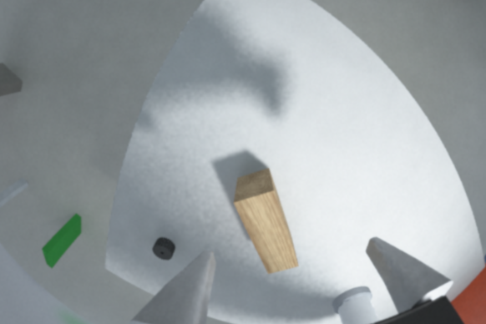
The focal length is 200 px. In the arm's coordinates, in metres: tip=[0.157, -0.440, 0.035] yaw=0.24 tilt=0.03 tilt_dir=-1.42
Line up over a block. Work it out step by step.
Block: pixel (265, 220)
Spot straight below the gripper: (274, 170)
Gap right in the picture ≈ -0.013 m
Gap up in the picture ≈ -0.030 m
Picture right, in the arm's axes = (cos(yaw), sin(yaw)) = (cos(0.24), sin(0.24)) = (0.971, 0.238)
Picture up, in the arm's axes = (-sin(yaw), cos(yaw)) = (-0.238, 0.971)
Move = gap right * picture right + gap up * picture up = -0.013 * (0.971, 0.238) + (-0.030) * (-0.238, 0.971) = (-0.005, -0.032) m
New position = tip + move = (0.157, -0.440) + (-0.005, -0.032) = (0.152, -0.472) m
Distance to move = sqrt((-0.005)^2 + (-0.032)^2) = 0.032 m
Lined up to begin with (within 0.02 m)? 0.032 >= 0.02, so no
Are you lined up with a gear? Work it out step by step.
Gear: pixel (164, 248)
Spot straight below the gripper: (274, 170)
Gap right in the picture ≈ -0.154 m
Gap up in the picture ≈ -0.104 m
Picture right, in the arm's axes = (cos(yaw), sin(yaw)) = (cos(0.24), sin(0.24)) = (0.971, 0.238)
Picture up, in the arm's axes = (-sin(yaw), cos(yaw)) = (-0.238, 0.971)
Move = gap right * picture right + gap up * picture up = -0.154 * (0.971, 0.238) + (-0.104) * (-0.238, 0.971) = (-0.125, -0.138) m
New position = tip + move = (0.157, -0.440) + (-0.125, -0.138) = (0.032, -0.578) m
Distance to move = sqrt((-0.125)^2 + (-0.138)^2) = 0.186 m
Lined up (within 0.02 m)? 0.186 >= 0.02, so no
